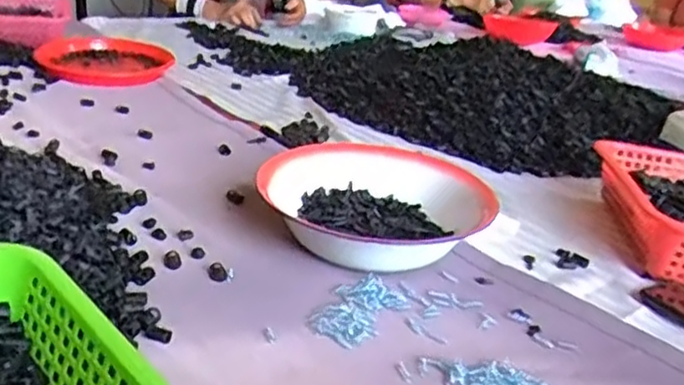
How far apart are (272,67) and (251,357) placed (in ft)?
3.615

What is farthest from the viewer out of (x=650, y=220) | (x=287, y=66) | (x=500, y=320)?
(x=287, y=66)

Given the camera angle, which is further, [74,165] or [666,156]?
[666,156]

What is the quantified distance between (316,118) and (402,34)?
1.364 m

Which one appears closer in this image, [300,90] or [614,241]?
[614,241]

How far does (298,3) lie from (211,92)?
1050 millimetres

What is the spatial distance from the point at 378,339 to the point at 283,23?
1895 mm

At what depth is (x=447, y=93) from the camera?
1229 millimetres

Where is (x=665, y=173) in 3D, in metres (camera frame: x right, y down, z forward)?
(0.511, -0.030, 1.043)

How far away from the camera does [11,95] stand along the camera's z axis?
116.4cm

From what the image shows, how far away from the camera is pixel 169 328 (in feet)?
1.802

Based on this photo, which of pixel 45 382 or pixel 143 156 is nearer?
pixel 45 382

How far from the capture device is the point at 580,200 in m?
1.046

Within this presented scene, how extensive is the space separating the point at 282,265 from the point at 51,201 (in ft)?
0.779

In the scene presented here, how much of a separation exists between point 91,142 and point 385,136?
482 mm

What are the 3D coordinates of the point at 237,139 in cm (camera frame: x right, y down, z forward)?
(-16.2, -8.3, 102.8)

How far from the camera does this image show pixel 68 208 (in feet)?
2.174

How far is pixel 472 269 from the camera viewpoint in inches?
28.65

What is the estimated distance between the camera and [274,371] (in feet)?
1.728

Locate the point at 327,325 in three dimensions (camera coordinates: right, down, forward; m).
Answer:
(-0.013, 0.119, 0.595)

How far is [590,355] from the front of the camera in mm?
614

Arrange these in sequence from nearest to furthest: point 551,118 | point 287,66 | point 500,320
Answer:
point 500,320
point 551,118
point 287,66

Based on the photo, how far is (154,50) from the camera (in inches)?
59.08
